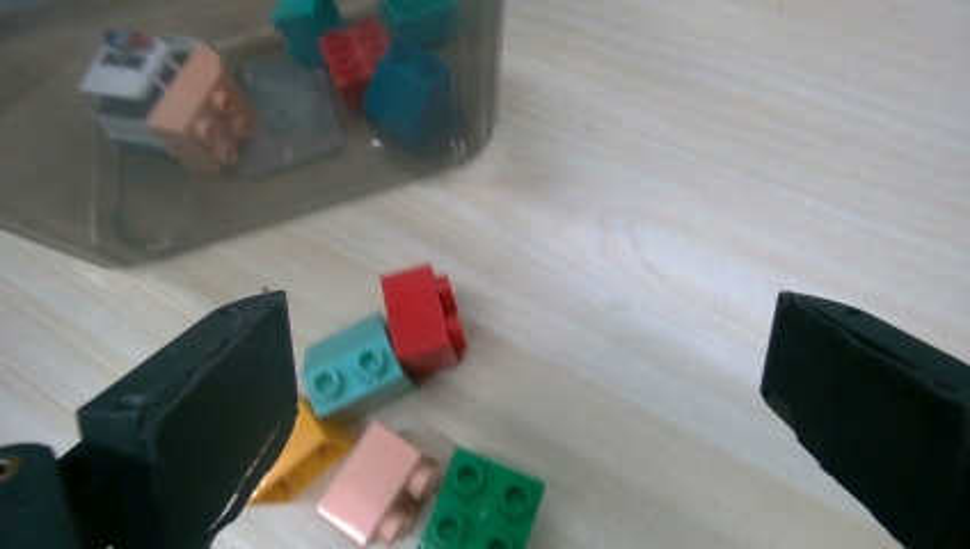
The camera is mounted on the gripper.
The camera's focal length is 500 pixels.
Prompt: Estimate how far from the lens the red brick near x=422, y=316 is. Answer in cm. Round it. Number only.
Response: 17

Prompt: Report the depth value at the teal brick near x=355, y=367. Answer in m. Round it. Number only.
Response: 0.17

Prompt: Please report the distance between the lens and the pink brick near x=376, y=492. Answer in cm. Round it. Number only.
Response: 15

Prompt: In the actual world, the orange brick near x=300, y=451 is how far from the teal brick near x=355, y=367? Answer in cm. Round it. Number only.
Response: 3

